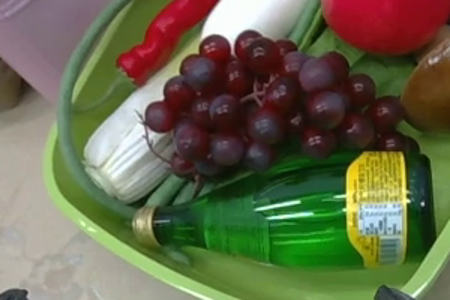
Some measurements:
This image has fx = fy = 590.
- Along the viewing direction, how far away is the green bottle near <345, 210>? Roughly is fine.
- 13 inches
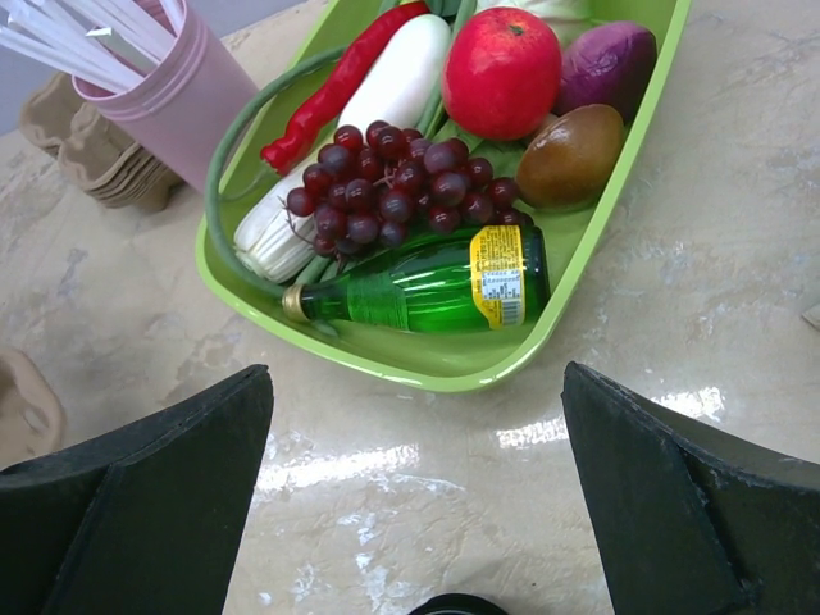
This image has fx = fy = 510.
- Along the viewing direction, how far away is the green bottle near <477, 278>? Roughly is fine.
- 12 inches
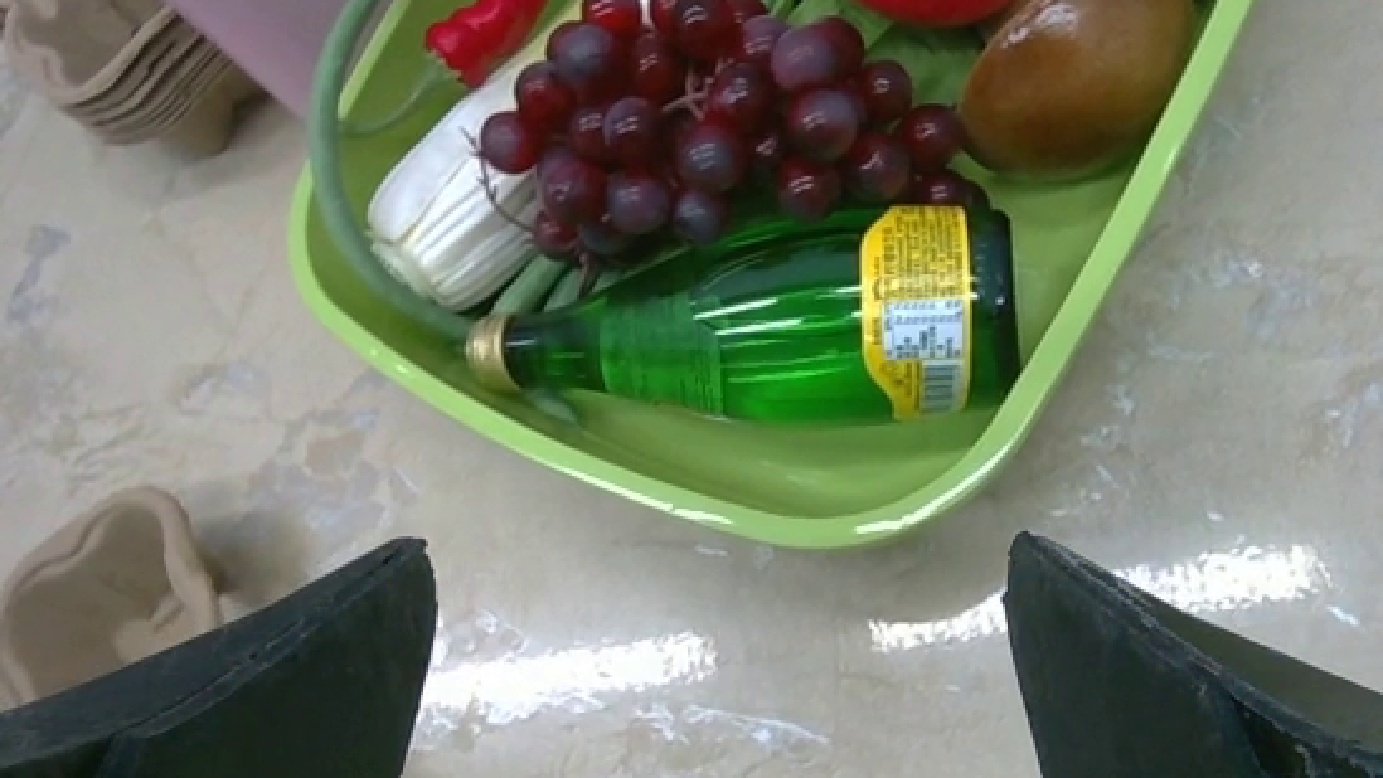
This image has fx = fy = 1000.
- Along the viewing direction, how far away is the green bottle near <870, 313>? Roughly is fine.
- 11 inches
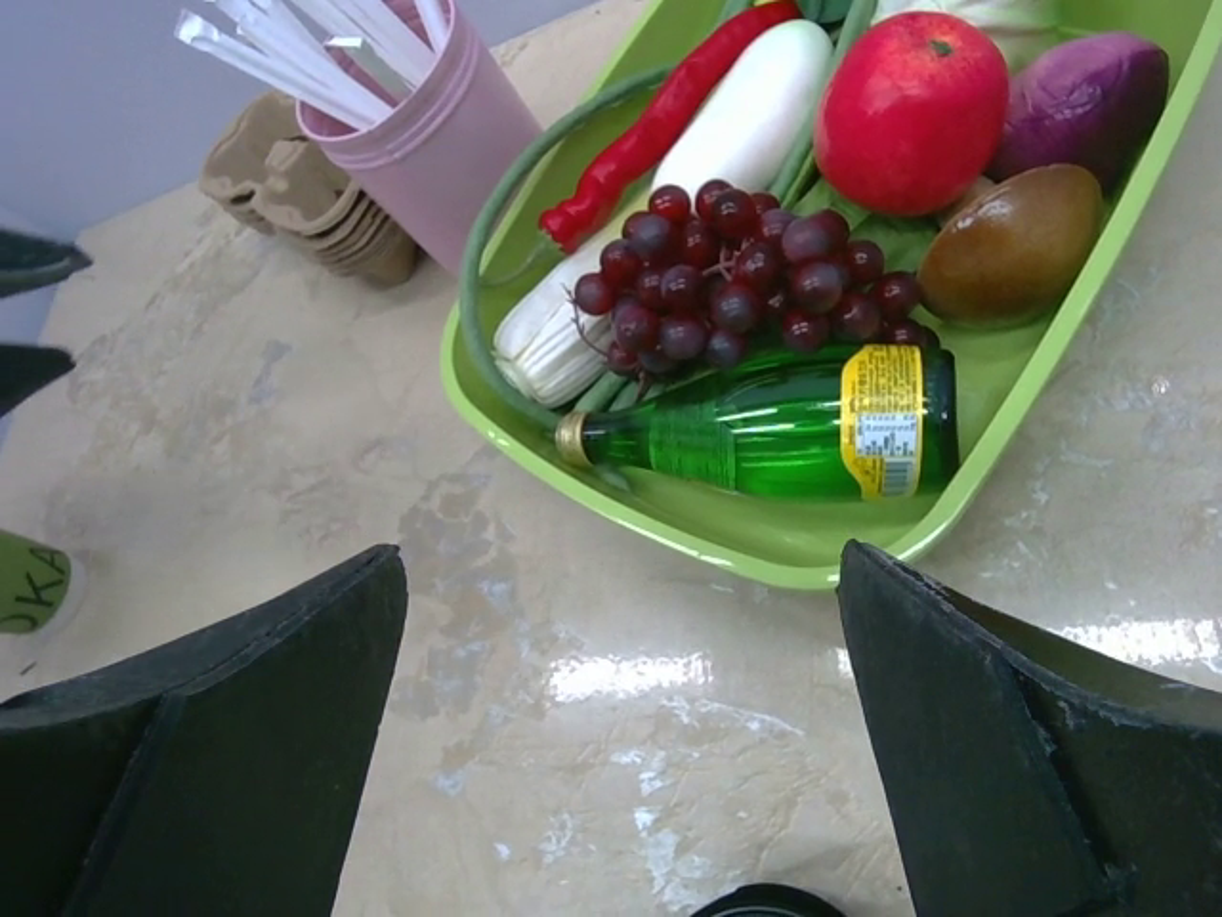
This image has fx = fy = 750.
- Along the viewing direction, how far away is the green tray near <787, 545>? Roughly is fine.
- 14 inches
